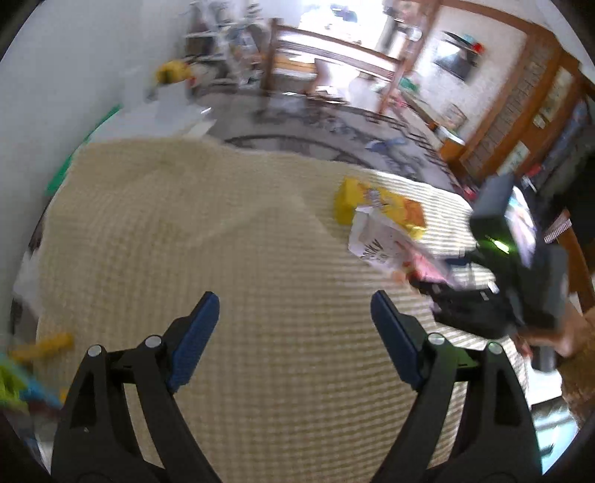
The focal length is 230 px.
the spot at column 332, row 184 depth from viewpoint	0.344 m.
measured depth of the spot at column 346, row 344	0.210 m.
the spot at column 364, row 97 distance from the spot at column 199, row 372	3.725 m.
